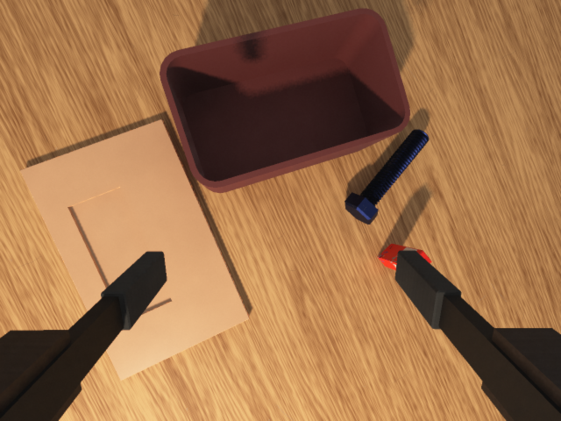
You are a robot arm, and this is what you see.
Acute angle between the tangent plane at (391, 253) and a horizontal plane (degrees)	90°
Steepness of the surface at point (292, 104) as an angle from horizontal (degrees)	0°
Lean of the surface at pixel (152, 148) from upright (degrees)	90°
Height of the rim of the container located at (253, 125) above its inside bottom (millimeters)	70 millimeters
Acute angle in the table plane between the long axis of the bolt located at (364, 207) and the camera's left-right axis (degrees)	49°
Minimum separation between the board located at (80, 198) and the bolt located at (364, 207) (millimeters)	131 millimeters
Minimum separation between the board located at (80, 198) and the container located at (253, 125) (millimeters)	10 millimeters
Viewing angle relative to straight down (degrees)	9°
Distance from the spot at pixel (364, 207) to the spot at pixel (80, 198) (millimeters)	259 millimeters
